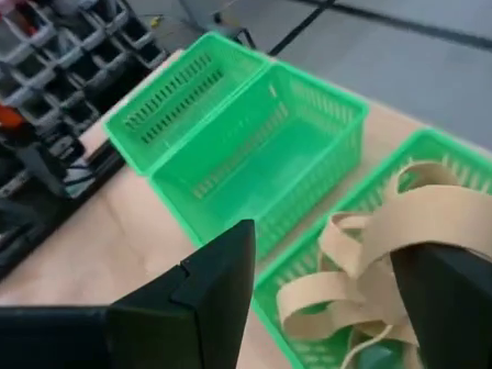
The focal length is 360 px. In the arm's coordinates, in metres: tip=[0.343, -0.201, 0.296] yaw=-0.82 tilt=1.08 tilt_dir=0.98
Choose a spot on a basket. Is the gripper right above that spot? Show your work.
Basket: pixel (275, 151)
Going straight down, the gripper lands at: (379, 314)
Offset right in the image ≈ -0.082 m
Offset up in the image ≈ 0.172 m
Image right, in the arm's axes = (cos(yaw), sin(yaw)) = (cos(-0.82), sin(-0.82)) = (0.682, -0.731)
Image up, in the arm's axes = (-sin(yaw), cos(yaw)) = (0.731, 0.682)
Move = offset right × image right + offset up × image up = -0.082 × (0.682, -0.731) + 0.172 × (0.731, 0.682) = (0.070, 0.177) m
New position = tip + move = (0.343, -0.201) + (0.070, 0.177) = (0.413, -0.024) m
Length of the move = √(0.070² + 0.177²) = 0.190 m
Lined up (within 0.02 m)? 0.190 ≥ 0.02, so no
